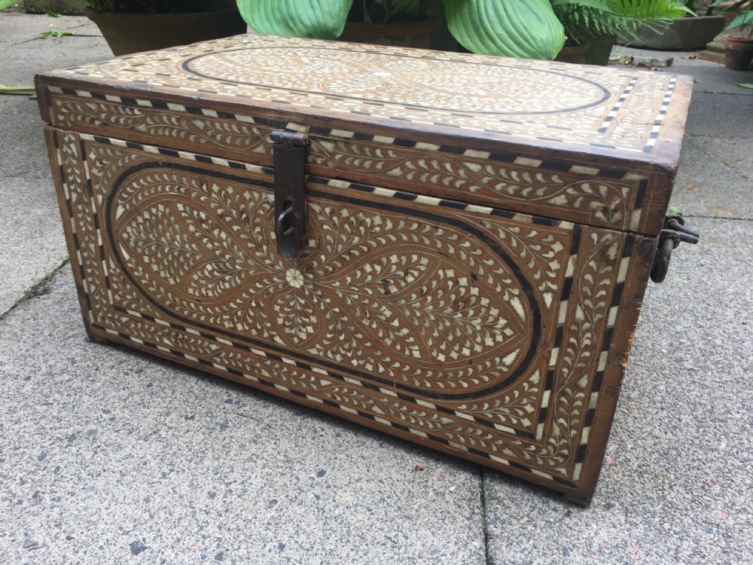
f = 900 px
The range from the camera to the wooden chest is 67 cm.
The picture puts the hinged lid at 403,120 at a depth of 64 cm.
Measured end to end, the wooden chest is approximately 46 cm.
